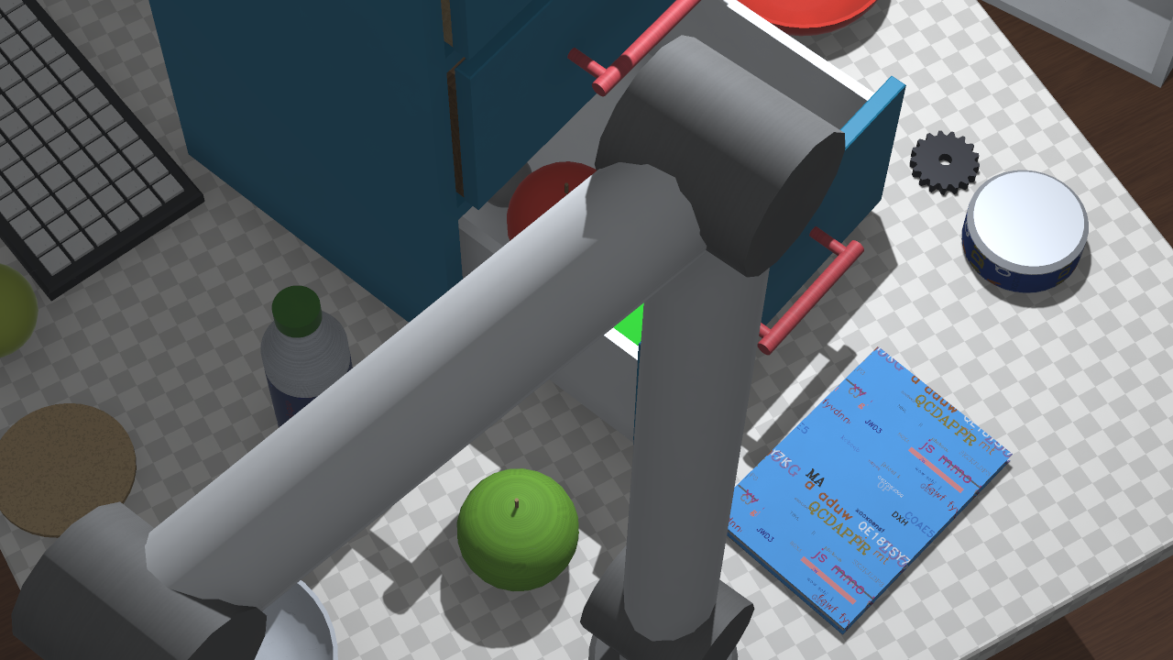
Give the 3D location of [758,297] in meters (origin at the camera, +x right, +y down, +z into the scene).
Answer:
(0.078, -0.015, 1.086)

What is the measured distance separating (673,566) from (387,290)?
16.15 inches

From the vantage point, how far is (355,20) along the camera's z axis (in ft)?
4.509

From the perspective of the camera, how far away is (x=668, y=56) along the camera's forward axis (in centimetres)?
99.6

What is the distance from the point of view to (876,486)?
160.3cm

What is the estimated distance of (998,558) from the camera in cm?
159.1

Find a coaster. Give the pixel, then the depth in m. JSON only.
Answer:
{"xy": [63, 467], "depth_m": 1.614}

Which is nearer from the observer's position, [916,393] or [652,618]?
[652,618]

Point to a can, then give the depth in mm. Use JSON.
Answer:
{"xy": [1025, 231], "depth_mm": 1670}

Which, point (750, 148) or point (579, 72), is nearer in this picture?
point (750, 148)

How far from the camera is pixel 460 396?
0.989 meters

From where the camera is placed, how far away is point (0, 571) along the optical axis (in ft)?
8.293

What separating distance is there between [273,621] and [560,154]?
1.306 ft

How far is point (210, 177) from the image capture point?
5.670ft

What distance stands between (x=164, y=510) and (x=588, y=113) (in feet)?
1.370

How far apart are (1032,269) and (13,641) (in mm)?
1281

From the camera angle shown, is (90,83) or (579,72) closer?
(579,72)

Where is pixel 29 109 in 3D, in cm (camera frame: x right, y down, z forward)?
(-40.2, -15.9, 173.5)

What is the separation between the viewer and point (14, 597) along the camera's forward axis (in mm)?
2514
